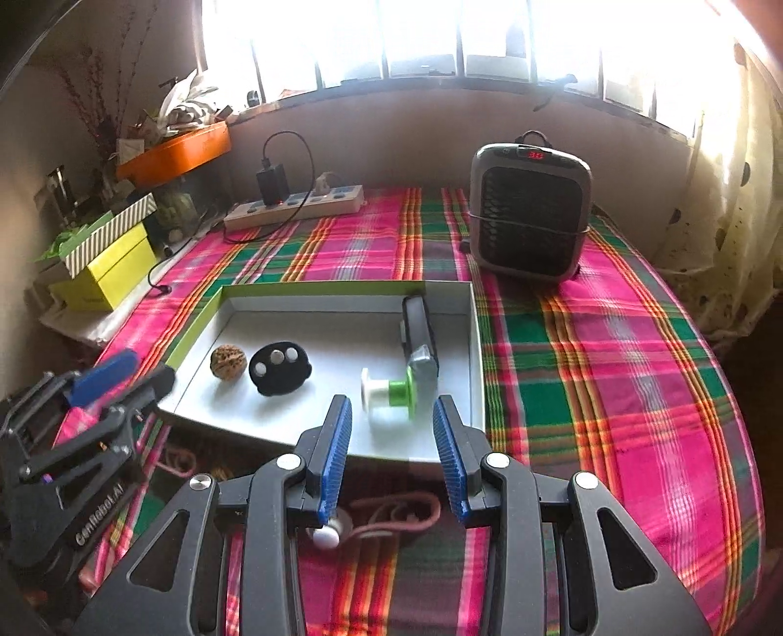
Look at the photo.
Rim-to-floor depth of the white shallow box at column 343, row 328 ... 3.1 centimeters
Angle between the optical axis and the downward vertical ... 48 deg
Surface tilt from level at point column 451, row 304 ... 88 deg
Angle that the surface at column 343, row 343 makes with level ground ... 2 deg
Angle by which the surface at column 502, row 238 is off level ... 85 deg
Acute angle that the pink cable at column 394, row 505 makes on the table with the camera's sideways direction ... 4 deg
